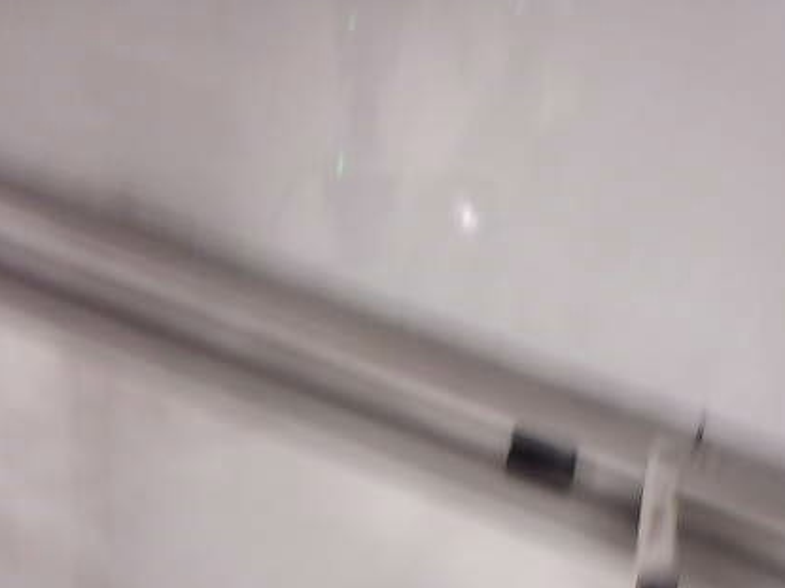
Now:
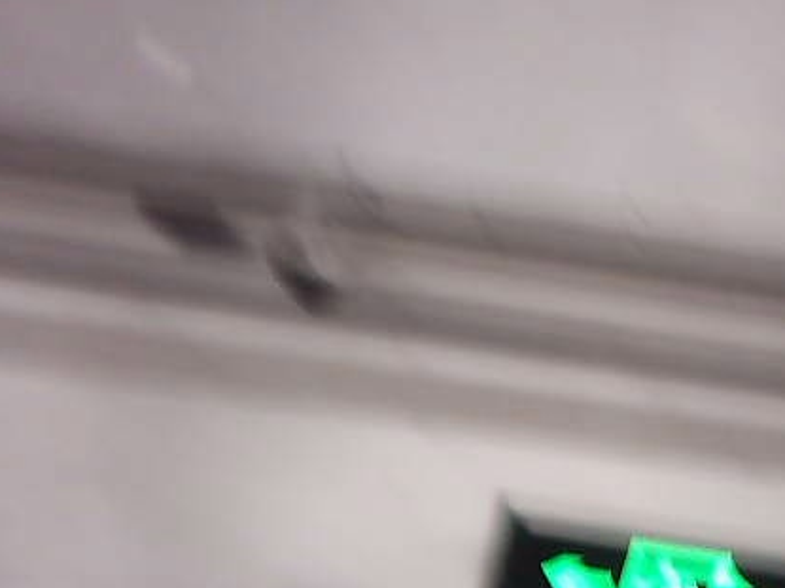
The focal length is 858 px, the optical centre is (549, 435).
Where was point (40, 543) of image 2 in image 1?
[322, 566]
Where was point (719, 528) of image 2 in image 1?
out of view
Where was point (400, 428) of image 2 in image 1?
hidden
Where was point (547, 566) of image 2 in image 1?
out of view
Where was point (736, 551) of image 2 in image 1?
out of view
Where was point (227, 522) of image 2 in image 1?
out of view
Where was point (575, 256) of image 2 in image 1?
out of view
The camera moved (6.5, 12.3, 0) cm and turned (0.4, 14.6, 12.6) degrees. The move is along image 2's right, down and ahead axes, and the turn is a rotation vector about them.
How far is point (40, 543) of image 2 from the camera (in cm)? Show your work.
Match in image 1: (322, 566)
Lens distortion: small
With the camera's turn undone = (322, 566) rotated by (-0.4, -14.6, -12.6) degrees = (107, 663)
Disparity in y = 663 - 543 = 120 px
Pixels from centre = 663 - 435 = 228 px
Depth = (focal length * move down - pixels from centre * move ahead) / disparity = (858 * 12.3 - 228 * 0) / 120 = (10553.4 - 0) / 120 = 10553.4 / 120 = 87.9 cm
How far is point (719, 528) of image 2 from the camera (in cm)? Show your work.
Match in image 1: out of view, so can't triangulate
Depth by eye: about 85.2 cm
